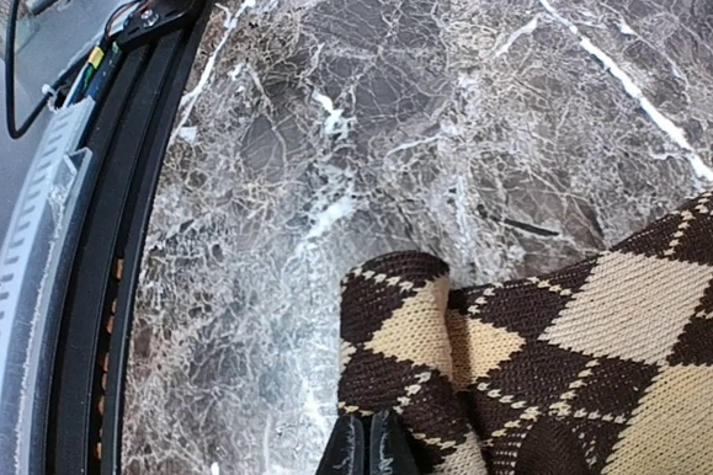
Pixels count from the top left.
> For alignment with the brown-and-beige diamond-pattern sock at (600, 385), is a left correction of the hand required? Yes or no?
No.
